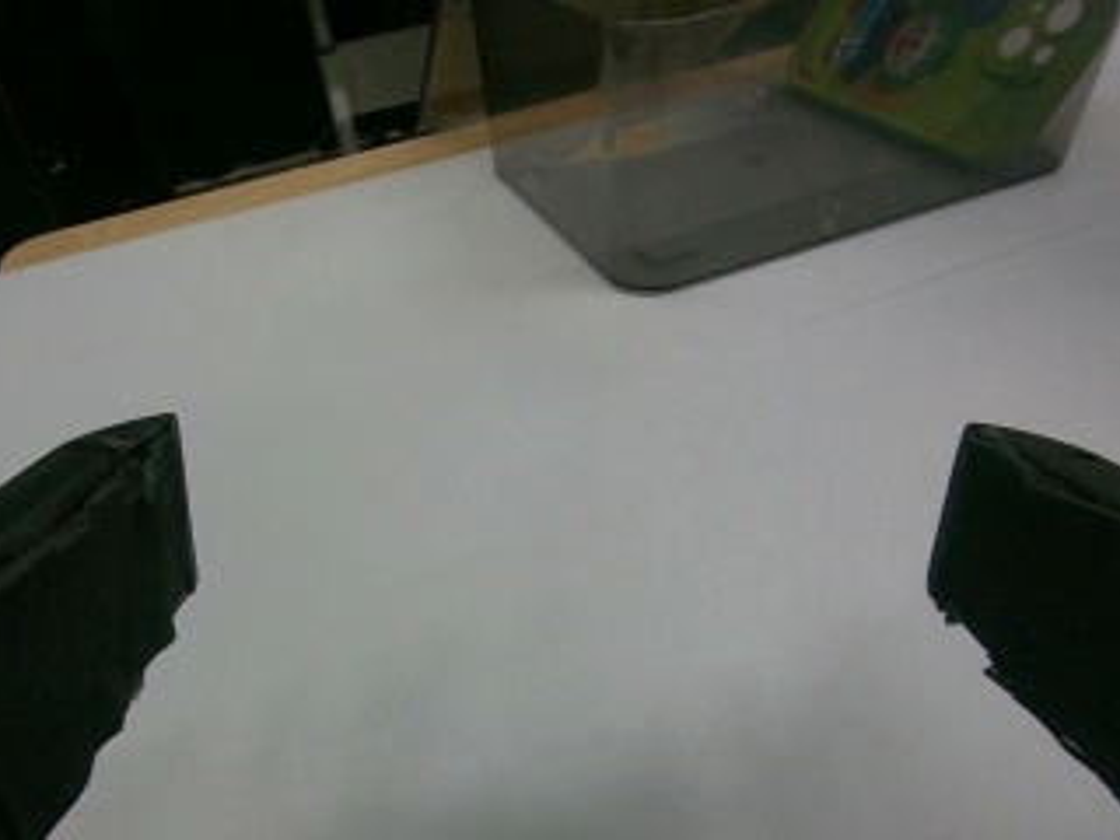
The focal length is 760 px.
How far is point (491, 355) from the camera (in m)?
0.28
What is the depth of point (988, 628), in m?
0.08
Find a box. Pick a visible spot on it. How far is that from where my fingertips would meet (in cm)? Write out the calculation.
Where the fingertips would meet: pixel (554, 471), depth ~ 11.4 cm
Box: pixel (719, 131), depth ~ 26.2 cm
Forward = object depth - fingertip depth = 26.2 - 11.4 = 14.8 cm
Right of the fingertips ~ 7.0 cm
Down from the fingertips ~ -10.8 cm
Distance = sqrt(forward**2 + right**2 + down**2) = sqrt(14.8**2 + 7.0**2 + (-10.8)**2) = 19.6 cm
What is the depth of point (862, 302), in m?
0.28
